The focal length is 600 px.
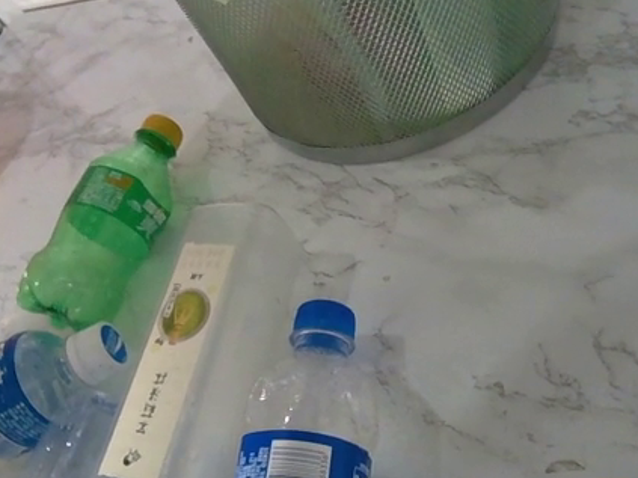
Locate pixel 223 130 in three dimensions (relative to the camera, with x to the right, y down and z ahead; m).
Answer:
(-0.072, -0.082, 0.452)

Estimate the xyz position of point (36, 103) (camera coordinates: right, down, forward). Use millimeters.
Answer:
(-284, -137, 589)

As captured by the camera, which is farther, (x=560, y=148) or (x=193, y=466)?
(x=560, y=148)

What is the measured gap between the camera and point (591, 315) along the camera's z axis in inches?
10.86

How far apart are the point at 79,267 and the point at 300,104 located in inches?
6.39

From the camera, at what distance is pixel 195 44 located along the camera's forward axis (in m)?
0.54

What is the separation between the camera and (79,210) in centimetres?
35.9

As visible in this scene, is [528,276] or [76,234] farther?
[76,234]

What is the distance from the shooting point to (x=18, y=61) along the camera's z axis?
0.66 meters

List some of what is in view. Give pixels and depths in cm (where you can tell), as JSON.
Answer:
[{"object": "green bottle", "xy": [103, 225], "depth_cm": 35.8}, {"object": "square clear bottle", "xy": [169, 370]}]

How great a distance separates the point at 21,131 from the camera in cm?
56.8

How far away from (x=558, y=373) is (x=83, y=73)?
51.8cm

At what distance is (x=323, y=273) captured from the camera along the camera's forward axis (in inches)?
13.48

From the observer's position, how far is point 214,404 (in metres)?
0.26

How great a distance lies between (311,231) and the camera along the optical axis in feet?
1.20

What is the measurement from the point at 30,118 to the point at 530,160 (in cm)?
47.2

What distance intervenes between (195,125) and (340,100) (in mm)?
177

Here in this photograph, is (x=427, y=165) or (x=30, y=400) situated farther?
(x=427, y=165)
